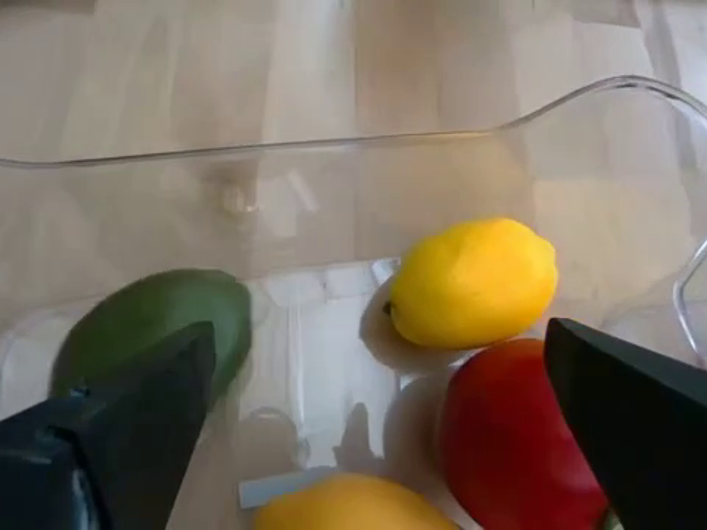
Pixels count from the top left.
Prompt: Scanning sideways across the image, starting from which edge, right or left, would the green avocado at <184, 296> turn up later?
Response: right

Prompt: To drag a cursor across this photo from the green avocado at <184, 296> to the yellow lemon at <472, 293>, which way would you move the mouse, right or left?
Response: right

